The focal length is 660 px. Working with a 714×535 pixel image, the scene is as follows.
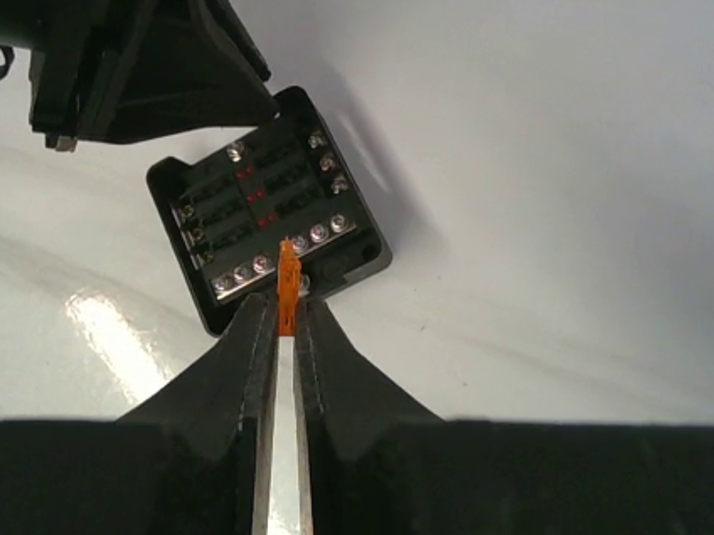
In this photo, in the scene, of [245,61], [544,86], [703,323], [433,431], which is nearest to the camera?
[433,431]

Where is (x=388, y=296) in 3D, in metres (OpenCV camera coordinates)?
(0.014, 0.013, 0.303)

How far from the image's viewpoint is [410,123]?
1.018 feet

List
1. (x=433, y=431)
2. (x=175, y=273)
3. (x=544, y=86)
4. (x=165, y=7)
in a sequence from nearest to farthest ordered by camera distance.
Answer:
(x=433, y=431) < (x=165, y=7) < (x=544, y=86) < (x=175, y=273)

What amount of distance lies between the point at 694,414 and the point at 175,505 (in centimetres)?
27.7

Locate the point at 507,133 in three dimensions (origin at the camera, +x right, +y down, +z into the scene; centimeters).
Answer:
(6.7, -6.0, 30.0)

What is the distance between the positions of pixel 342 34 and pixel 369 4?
2.0cm

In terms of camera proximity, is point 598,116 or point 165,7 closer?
point 165,7

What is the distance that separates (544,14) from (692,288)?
135 millimetres

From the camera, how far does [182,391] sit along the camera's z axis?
88mm

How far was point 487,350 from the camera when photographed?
11.46 inches

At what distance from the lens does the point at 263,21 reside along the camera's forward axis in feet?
1.10

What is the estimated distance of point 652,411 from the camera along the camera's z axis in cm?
27.5

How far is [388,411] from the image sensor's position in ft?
0.28

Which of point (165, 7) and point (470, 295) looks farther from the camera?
point (470, 295)

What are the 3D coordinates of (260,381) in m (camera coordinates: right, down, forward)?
(-0.014, 0.016, 0.093)

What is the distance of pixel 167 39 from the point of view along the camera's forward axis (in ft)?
0.67

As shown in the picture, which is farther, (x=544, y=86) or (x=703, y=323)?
(x=544, y=86)

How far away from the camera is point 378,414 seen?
82mm

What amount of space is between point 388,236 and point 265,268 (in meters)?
0.06

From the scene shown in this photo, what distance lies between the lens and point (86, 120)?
213 millimetres

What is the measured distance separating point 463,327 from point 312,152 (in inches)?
4.00

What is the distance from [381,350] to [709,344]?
131mm
